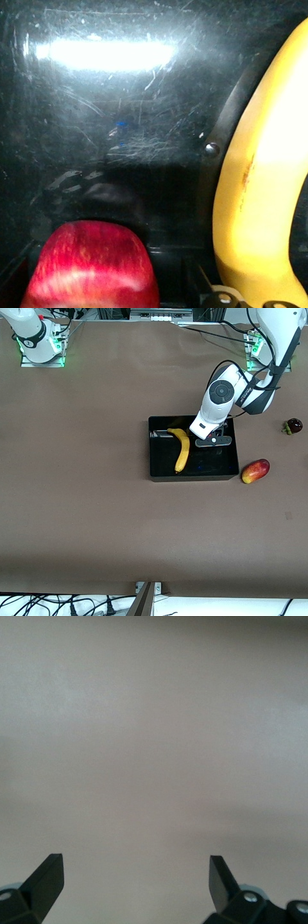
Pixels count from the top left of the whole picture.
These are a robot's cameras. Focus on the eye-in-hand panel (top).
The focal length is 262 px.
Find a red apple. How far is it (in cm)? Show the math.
Position in the image: (89, 262)
Endpoints: (33, 271), (153, 271)
Size in the image = 153 - 33 = 120 px
Actual size ~ 5.7 cm
Depth = focal length * actual size / size in the image = 262 * 5.7 / 120 = 12.4 cm
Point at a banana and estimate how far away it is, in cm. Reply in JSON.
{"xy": [269, 175], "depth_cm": 12.6}
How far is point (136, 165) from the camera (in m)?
0.161
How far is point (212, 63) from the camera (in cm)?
14.9
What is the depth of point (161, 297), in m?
0.175
